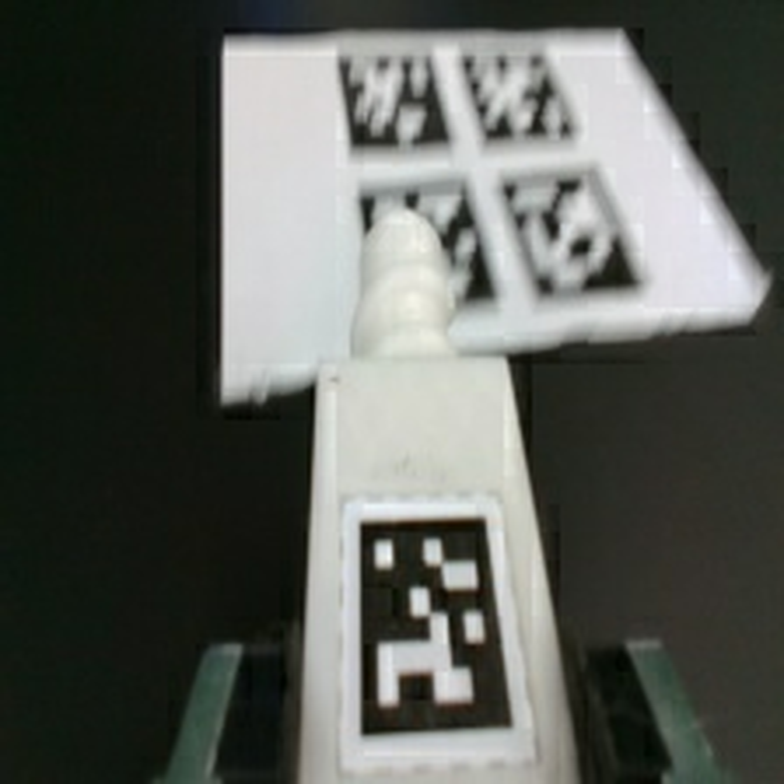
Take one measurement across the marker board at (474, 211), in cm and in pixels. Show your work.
Physical size ~ 21.6 cm
Edge pixels: (223, 220), (723, 204)
Size in the image = sqrt((723 - 223)**2 + (220 - 204)**2) = 500 px
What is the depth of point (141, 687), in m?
0.13
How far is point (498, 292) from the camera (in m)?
0.21
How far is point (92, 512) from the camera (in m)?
0.15
